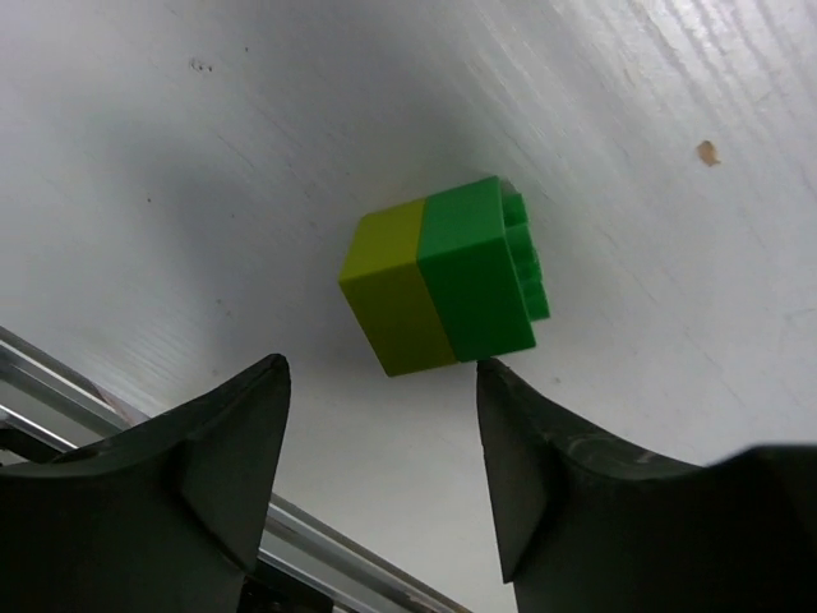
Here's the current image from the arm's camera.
**Question:** As pictured, are the gripper fingers to the left or the right of the green lego at 478,261?
**Answer:** Left.

**Question:** i want the yellow-green brick at 384,287 where the green lego at 478,261 is. how far left/right, up/down and forward/back in camera terms? Use metres.
**Answer:** Right by 0.020 m / up by 0.005 m / back by 0.007 m.

